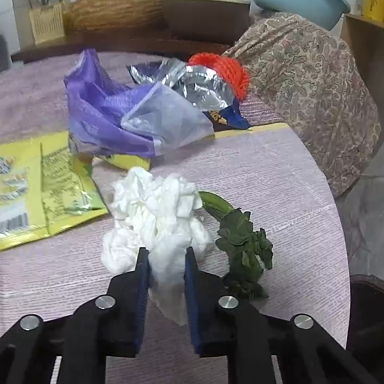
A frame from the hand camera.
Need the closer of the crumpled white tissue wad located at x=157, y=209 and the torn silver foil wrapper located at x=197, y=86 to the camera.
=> The crumpled white tissue wad, it seems.
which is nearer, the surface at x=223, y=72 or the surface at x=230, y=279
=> Pretty sure it's the surface at x=230, y=279.
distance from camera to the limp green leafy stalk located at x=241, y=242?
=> About 149 mm from the camera.
